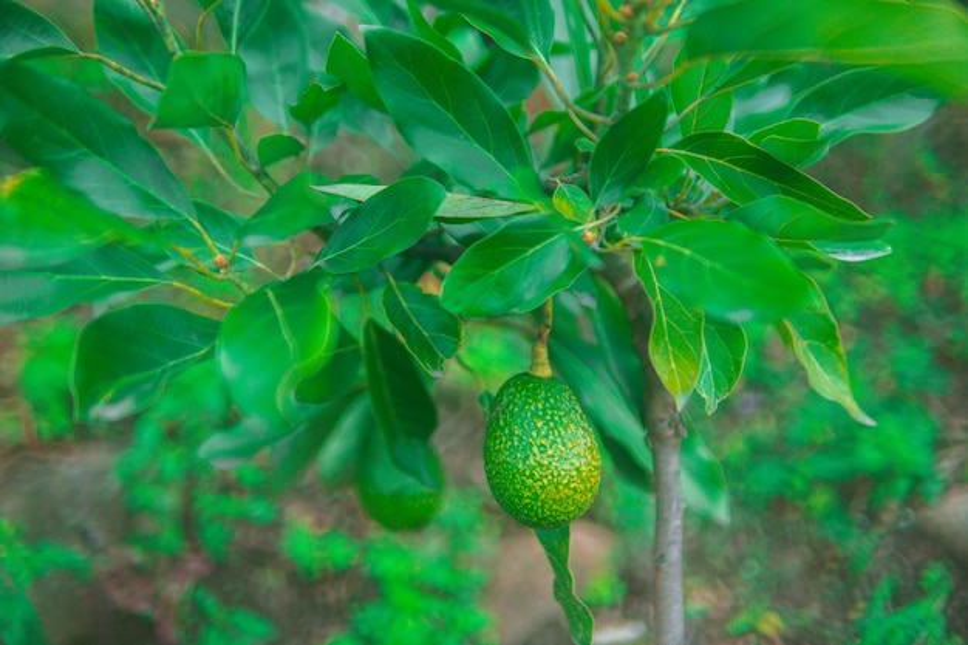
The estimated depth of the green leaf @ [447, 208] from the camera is 59 centimeters.
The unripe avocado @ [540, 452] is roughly 7 centimeters across.
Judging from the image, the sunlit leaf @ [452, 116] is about 14 centimeters long.
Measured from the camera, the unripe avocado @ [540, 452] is 66 centimeters away.
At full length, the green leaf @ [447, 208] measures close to 13 centimeters.
